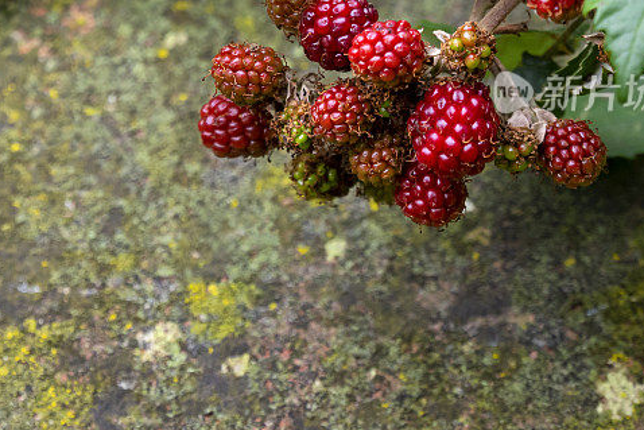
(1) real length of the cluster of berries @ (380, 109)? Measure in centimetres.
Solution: 6.6 centimetres.
